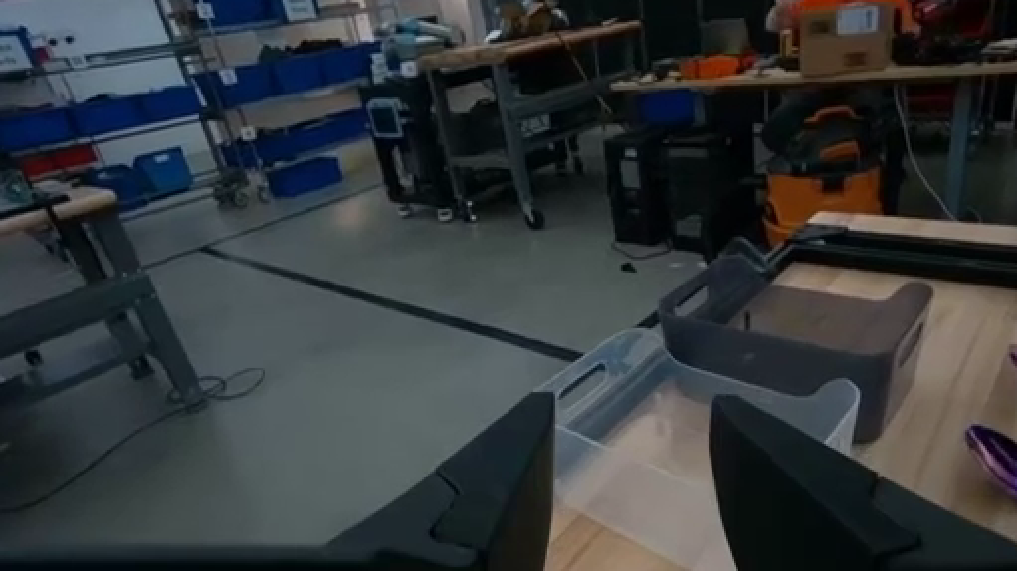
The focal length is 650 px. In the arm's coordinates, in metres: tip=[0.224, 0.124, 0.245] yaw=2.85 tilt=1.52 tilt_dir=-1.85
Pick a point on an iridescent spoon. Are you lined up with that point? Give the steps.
Iridescent spoon: at (1012, 464)
Where the gripper would land if lowered straight down: below the image
Error right in the image: about 0.239 m
Error up in the image: about 0.252 m
Image right, in the arm's axes = (cos(yaw), sin(yaw)) = (cos(2.85), sin(2.85)) = (-0.958, 0.287)
Image up, in the arm's axes = (-sin(yaw), cos(yaw)) = (-0.287, -0.958)
Move = error right * image right + error up * image up = 0.239 * (-0.958, 0.287) + 0.252 * (-0.287, -0.958) = (-0.301, -0.173) m
New position = tip + move = (0.224, 0.124) + (-0.301, -0.173) = (-0.077, -0.049) m
Length of the move = sqrt((-0.301)^2 + (-0.173)^2) = 0.347 m
Lined up (within 0.02 m)? 0.347 >= 0.02, so no
